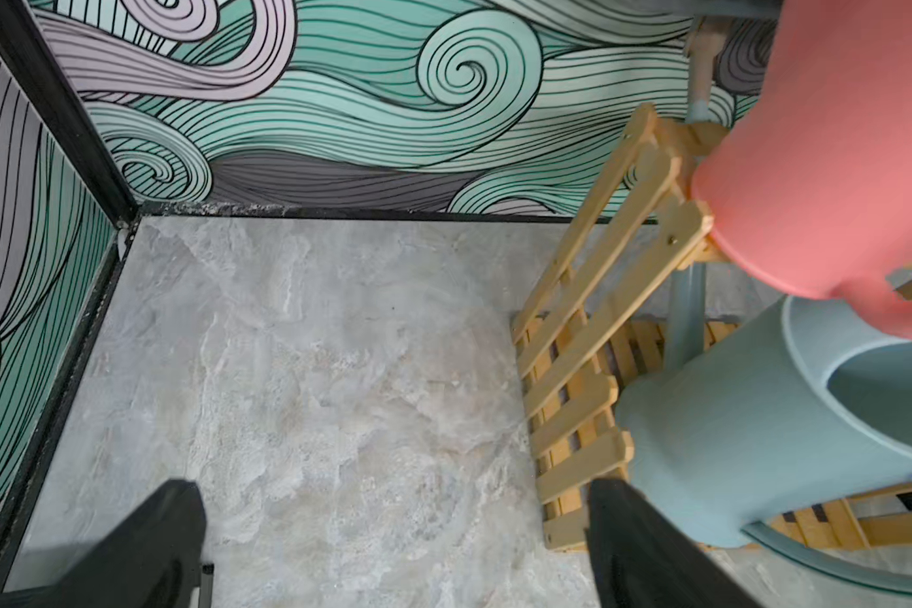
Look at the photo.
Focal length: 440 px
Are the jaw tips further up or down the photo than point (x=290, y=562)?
Up
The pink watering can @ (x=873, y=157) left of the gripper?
No
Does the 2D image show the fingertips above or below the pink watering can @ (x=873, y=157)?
Below
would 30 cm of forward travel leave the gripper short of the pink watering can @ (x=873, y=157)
No
